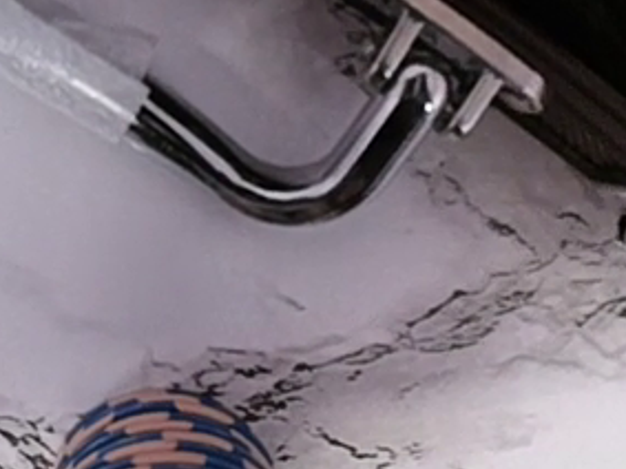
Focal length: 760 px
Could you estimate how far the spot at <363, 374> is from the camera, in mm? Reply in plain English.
The camera sees the spot at <363, 374> at a depth of 138 millimetres.
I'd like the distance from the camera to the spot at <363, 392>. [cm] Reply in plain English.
In this image, the depth of the spot at <363, 392> is roughly 13.9 centimetres.
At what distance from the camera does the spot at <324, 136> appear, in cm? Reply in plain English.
The z-distance from the camera to the spot at <324, 136> is 13.2 centimetres.
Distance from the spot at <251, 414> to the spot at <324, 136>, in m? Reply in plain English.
The estimated distance from the spot at <251, 414> to the spot at <324, 136> is 0.051 metres.
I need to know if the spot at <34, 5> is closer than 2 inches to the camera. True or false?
false
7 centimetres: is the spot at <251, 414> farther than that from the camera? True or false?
true
